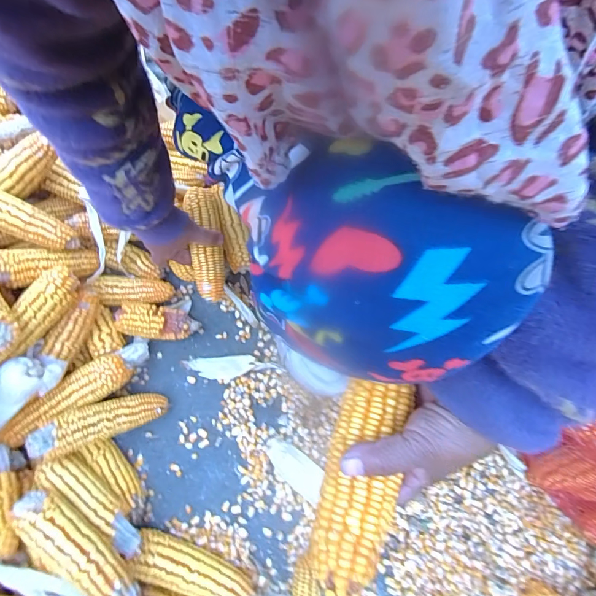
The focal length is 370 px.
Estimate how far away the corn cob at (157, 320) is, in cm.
57.1
